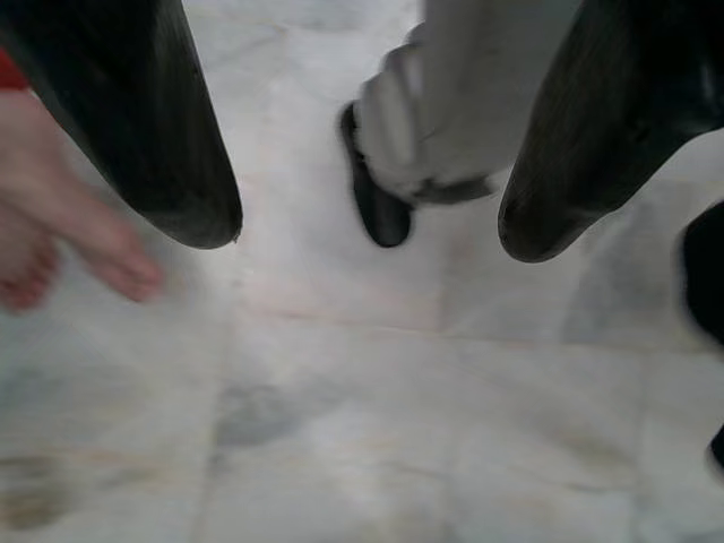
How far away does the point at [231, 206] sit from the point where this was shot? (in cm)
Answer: 9.8 cm
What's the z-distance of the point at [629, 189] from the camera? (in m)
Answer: 0.074 m
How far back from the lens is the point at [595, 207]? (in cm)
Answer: 7.7 cm
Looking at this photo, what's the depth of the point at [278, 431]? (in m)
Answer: 0.570 m
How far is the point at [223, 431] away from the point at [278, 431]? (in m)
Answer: 0.069 m
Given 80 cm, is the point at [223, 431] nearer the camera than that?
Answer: yep
